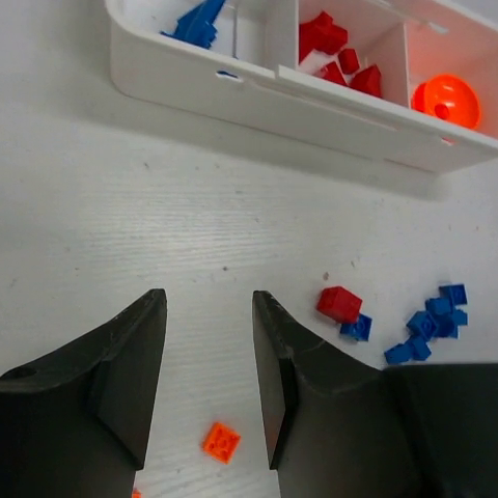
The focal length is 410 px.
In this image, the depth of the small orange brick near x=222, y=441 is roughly 22 cm.
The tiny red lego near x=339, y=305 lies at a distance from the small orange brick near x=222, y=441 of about 10 cm.
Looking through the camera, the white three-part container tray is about 21 cm away.
